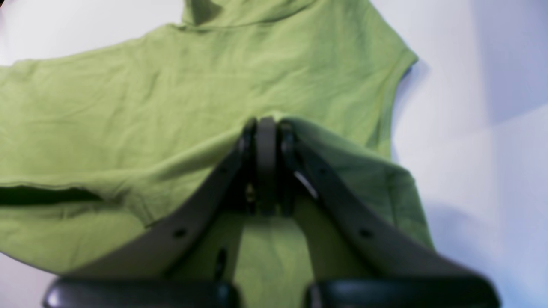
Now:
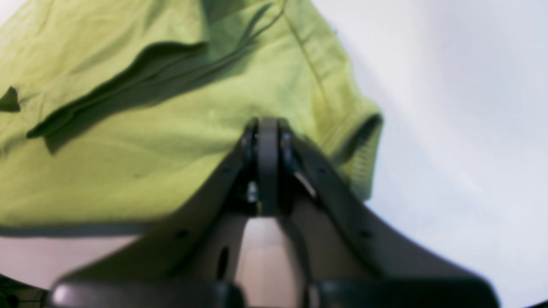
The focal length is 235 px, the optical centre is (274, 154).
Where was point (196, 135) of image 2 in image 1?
out of view
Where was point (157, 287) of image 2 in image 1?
on the gripper
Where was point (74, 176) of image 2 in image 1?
out of view
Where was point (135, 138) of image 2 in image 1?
out of view
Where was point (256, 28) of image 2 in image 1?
out of view
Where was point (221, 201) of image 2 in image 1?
on the gripper
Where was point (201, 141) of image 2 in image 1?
out of view
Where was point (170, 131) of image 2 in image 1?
out of view
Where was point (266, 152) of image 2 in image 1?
moved
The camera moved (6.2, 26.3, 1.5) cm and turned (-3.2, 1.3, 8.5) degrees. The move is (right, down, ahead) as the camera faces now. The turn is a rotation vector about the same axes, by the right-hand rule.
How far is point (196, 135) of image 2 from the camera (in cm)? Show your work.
Match in image 1: out of view, so can't triangulate
Depth ≈ 14.1 cm
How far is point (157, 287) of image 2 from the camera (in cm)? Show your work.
Match in image 1: it moves with the camera, so can't triangulate
Depth ≈ 3.7 cm
